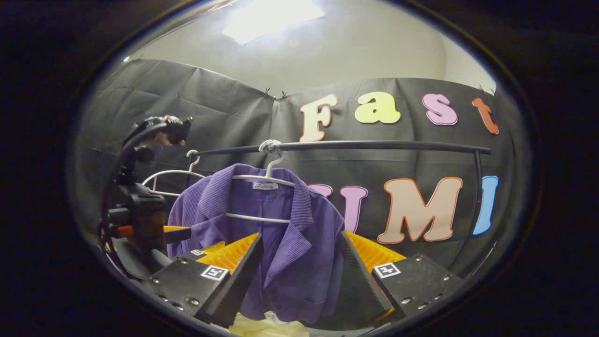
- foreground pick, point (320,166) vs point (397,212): Point (397,212).
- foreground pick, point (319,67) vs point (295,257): Point (295,257).
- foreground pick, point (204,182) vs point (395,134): Point (204,182).
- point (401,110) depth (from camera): 50.9 cm.
